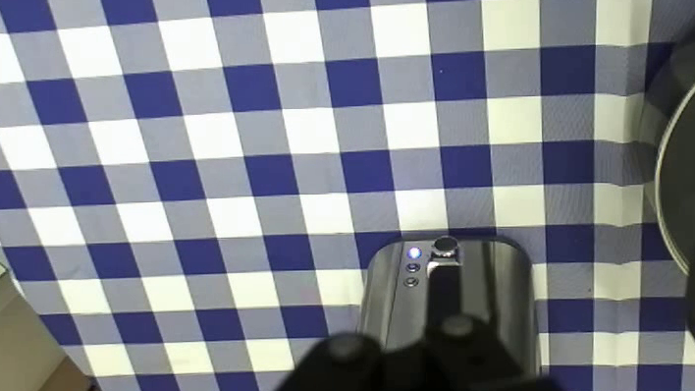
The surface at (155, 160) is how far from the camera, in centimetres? In this image, the depth of the surface at (155, 160) is roughly 67.0 cm.
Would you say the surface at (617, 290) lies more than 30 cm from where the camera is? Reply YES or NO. YES.
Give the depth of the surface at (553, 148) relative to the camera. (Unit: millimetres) Measured from the camera, the surface at (553, 148) is 583 mm away.
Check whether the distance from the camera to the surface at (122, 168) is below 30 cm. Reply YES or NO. NO.
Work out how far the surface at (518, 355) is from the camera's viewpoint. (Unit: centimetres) Seen from the camera, the surface at (518, 355) lies at a depth of 50.9 cm.
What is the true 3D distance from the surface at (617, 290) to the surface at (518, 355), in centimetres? distance from the surface at (617, 290) to the surface at (518, 355) is roughly 17.6 cm
